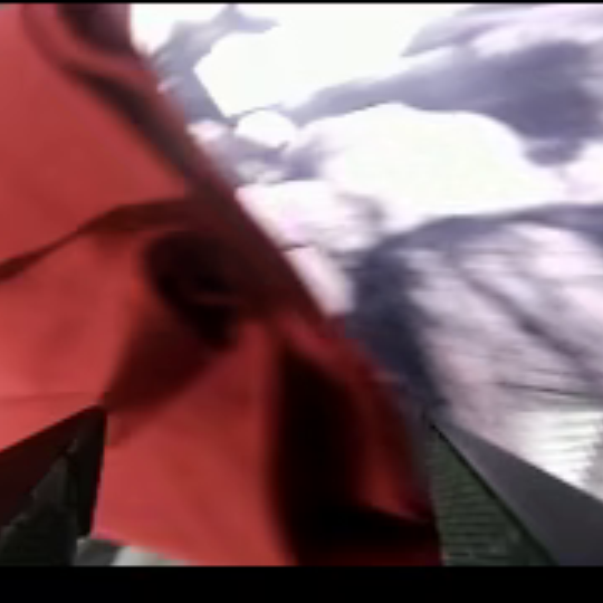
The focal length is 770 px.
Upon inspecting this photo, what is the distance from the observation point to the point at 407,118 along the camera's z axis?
0.146 m

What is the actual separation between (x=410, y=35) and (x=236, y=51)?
37mm

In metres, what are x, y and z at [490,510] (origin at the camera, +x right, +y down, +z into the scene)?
(0.032, 0.036, 0.134)

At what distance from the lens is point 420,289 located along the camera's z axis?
0.169 m

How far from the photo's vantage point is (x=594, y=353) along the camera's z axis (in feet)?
0.515

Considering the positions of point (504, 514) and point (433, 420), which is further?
point (433, 420)

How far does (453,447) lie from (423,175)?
53 mm

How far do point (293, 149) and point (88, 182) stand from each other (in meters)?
0.060

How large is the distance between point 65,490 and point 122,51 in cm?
9.6

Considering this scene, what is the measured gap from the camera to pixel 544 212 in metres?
0.144

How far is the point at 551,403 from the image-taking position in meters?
0.170

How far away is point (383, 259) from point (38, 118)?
0.093 metres

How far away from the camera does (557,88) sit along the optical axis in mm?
129

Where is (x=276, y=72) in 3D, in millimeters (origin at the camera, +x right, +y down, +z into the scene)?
(-5, -45, 153)

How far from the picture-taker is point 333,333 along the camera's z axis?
0.627 feet

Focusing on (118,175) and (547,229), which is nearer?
(547,229)

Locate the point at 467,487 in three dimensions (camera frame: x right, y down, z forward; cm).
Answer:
(3.0, 3.4, 14.4)

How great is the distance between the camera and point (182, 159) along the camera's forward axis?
0.179 metres

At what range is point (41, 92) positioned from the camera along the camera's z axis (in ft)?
0.603

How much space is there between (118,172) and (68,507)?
8.6 centimetres
